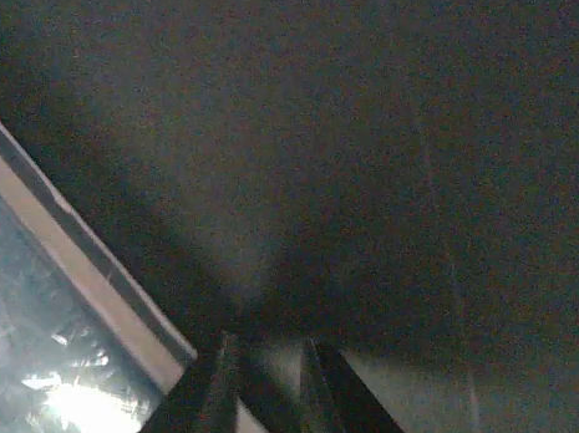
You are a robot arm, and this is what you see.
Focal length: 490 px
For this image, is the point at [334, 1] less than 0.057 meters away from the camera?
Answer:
Nope
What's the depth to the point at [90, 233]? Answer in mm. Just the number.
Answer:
103
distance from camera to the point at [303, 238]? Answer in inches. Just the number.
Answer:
3.9
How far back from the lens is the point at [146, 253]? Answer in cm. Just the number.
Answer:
10.3
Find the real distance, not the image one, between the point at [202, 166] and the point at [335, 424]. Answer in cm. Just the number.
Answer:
5.4
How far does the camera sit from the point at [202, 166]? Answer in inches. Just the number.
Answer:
3.8
